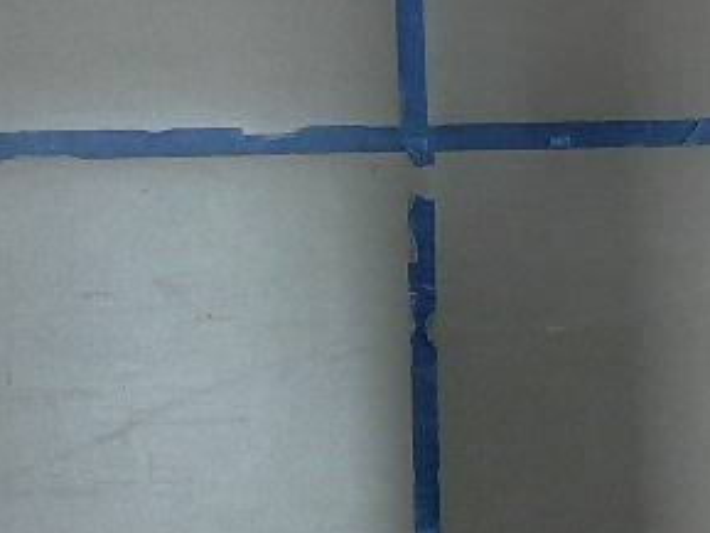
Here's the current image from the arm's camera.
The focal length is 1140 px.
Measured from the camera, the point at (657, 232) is 42.1 centimetres away.
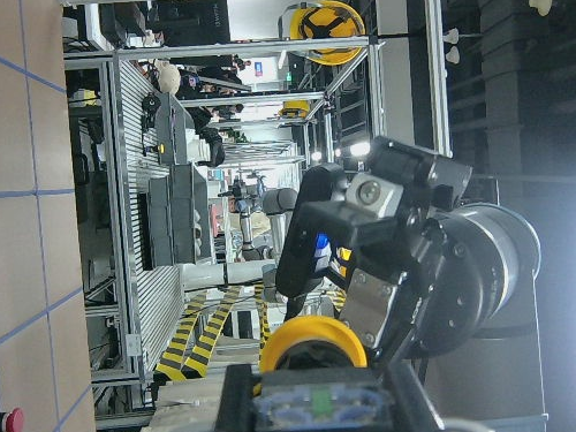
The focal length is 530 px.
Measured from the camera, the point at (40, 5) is 111.4 centimetres away.
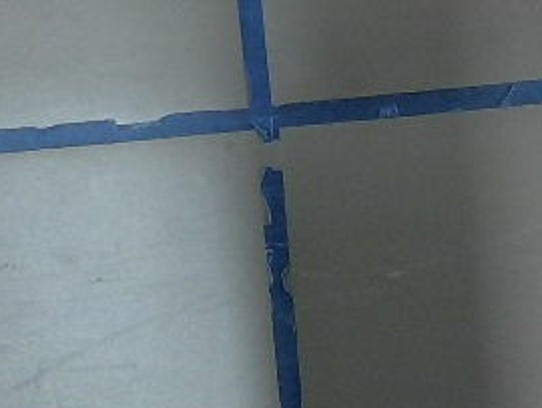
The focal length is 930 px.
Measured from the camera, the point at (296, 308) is 41.4 centimetres away.
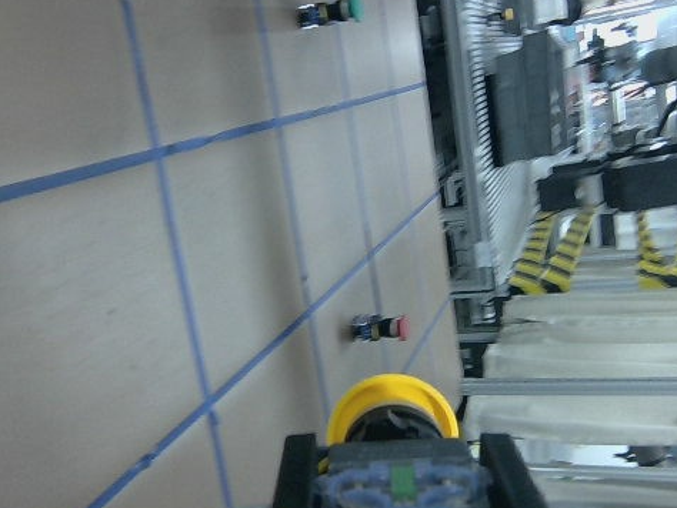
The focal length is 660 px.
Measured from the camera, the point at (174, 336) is 59.9 centimetres away.
